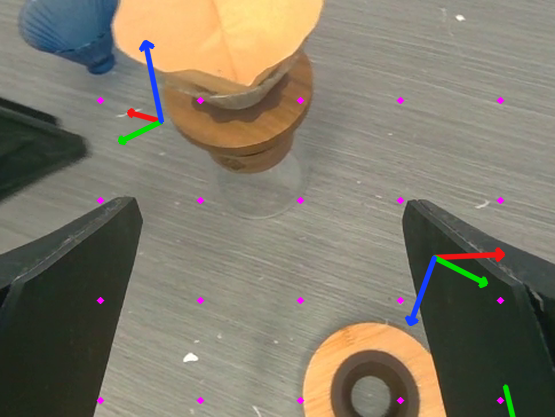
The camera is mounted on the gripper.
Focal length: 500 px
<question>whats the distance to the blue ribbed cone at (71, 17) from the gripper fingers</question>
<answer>around 0.415 meters</answer>
